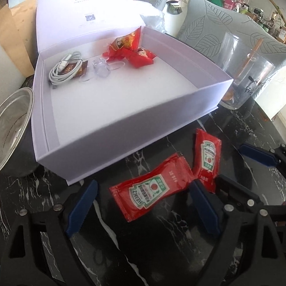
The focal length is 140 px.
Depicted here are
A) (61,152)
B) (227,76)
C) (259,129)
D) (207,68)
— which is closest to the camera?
(61,152)

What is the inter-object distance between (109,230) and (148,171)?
0.07 m

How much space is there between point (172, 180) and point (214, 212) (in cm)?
5.6

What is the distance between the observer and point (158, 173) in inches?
4.81

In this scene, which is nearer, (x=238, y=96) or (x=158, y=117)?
(x=158, y=117)

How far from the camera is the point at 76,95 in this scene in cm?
16.7

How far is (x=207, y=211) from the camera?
7.4 cm

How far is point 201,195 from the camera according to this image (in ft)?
0.29

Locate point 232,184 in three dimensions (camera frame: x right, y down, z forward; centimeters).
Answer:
(8.7, 4.1, 10.6)

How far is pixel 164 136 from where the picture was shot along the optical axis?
0.490 ft

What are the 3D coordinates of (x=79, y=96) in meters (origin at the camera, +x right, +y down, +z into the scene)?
(-0.089, -0.065, 0.166)

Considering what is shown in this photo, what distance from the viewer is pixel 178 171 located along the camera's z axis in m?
0.12

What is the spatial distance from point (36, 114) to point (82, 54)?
0.19 metres

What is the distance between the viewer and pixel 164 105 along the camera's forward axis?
0.10 meters

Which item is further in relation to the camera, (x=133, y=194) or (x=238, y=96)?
(x=238, y=96)

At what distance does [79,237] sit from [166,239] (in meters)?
0.08

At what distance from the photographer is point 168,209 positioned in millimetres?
115
